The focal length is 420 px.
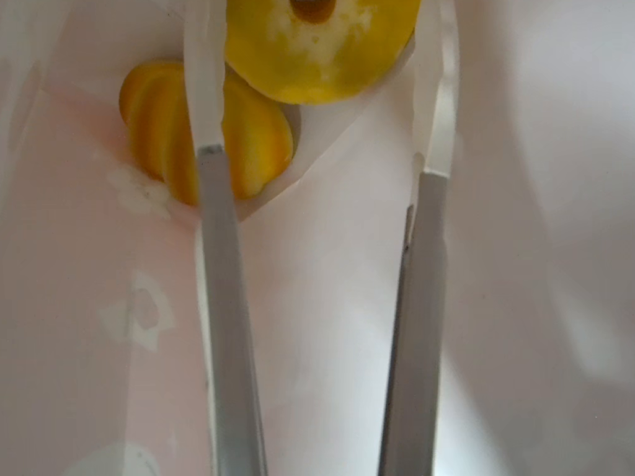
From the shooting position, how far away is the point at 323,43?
16.9 cm

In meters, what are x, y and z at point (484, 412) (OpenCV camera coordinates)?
(0.068, 0.067, 0.165)

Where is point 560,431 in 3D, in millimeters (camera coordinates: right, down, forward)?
(89, 67, 148)

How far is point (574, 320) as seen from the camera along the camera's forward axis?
0.149 m

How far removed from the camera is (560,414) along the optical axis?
0.149m

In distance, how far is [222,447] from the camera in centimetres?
7.5

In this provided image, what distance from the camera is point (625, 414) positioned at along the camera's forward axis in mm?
137

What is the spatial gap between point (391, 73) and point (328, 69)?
0.039 meters

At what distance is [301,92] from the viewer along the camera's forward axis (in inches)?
7.08

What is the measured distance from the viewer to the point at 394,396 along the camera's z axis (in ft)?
0.268

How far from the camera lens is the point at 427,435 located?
0.077 m

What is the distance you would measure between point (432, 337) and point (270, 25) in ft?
0.423

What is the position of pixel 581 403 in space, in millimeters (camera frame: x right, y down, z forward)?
(94, 56, 145)

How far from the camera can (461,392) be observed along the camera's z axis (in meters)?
0.172
